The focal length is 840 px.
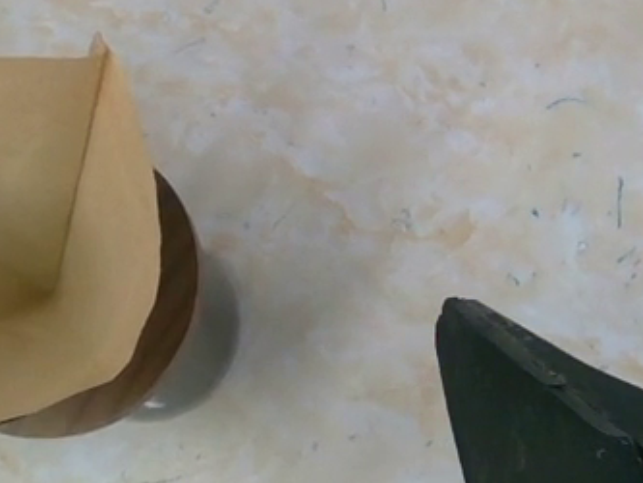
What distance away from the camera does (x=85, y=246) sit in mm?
214

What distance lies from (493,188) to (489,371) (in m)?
0.29

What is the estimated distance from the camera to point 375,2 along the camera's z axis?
436mm

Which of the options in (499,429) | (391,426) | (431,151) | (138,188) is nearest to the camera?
(499,429)

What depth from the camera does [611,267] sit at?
0.40 metres

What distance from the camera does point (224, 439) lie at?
0.39 m

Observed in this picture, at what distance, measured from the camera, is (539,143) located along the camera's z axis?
0.41 metres

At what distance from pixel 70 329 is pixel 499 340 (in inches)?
4.70

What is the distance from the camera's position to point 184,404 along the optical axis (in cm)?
39.3

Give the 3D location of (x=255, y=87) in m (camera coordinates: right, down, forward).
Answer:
(-0.035, -0.079, 0.428)

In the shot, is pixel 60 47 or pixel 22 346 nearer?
pixel 22 346

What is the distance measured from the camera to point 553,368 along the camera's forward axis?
0.11 metres

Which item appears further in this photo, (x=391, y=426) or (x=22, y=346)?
(x=391, y=426)

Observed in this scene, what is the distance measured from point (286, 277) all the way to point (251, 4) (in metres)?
0.15

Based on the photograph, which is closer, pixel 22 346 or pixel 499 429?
pixel 499 429

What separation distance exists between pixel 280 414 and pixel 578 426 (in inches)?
11.91

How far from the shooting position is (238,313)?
40.2 cm

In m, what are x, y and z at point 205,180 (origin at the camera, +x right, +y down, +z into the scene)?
(-0.059, -0.031, 0.418)

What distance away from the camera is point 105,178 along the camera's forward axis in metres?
0.20

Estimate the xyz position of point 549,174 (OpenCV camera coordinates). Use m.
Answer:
(0.108, -0.032, 0.411)

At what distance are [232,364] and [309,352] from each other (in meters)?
0.04

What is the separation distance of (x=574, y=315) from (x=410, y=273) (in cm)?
7.6

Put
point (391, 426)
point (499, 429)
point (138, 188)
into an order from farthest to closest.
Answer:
point (391, 426)
point (138, 188)
point (499, 429)
